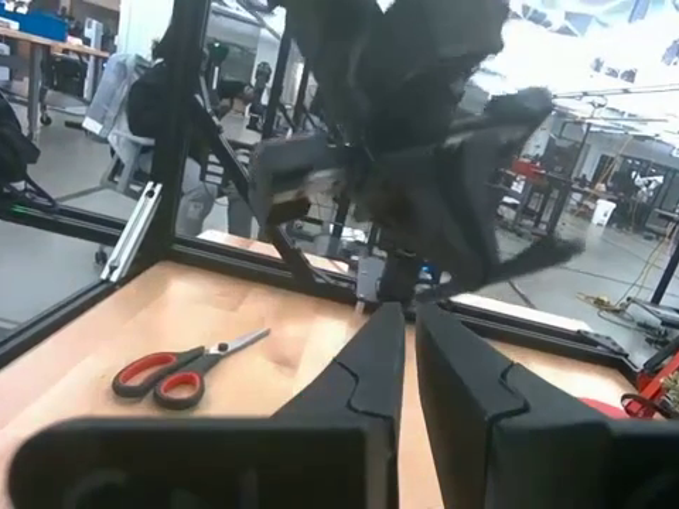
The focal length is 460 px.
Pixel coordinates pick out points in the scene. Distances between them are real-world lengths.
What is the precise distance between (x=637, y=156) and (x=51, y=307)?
4957 mm

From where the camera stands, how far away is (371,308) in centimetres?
65.8

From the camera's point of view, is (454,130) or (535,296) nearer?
(454,130)

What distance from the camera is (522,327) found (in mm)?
704

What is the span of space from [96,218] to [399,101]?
0.602 meters

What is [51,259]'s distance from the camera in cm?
247.7

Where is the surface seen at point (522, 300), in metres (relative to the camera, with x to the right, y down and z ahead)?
(1.396, 0.349, 3.404)

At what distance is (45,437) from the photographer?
0.119ft

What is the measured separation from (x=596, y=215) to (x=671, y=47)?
1634 mm

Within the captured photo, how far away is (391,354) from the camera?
7.6 centimetres

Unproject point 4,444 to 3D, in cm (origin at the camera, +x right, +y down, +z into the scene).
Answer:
(-22.2, 12.7, 31.8)

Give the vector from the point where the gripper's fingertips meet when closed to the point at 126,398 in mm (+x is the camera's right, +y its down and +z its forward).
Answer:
(-191, 99, 277)

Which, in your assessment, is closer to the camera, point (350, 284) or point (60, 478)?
point (60, 478)

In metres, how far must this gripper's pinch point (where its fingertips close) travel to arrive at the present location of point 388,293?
0.568

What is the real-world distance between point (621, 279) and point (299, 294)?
13.842 ft

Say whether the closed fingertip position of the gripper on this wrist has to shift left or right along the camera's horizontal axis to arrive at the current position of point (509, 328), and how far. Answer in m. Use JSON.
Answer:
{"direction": "right", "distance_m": 0.243}

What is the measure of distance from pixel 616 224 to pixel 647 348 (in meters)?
1.694

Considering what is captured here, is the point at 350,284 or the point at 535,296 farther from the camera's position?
the point at 535,296

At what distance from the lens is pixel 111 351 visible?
0.442 m

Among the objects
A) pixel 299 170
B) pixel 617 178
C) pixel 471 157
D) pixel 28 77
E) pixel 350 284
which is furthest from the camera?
pixel 617 178

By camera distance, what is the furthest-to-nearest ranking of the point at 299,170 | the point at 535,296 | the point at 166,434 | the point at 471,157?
1. the point at 535,296
2. the point at 471,157
3. the point at 299,170
4. the point at 166,434

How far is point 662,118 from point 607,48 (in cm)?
85.0

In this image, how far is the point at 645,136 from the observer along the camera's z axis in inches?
162.46

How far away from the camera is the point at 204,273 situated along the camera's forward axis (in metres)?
0.658

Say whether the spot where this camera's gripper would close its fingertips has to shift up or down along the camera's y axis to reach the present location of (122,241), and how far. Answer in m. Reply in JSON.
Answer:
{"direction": "up", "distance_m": 0.035}

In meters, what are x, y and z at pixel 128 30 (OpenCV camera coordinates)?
(-1.846, -1.966, 4.106)

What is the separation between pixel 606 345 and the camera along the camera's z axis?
0.700 meters
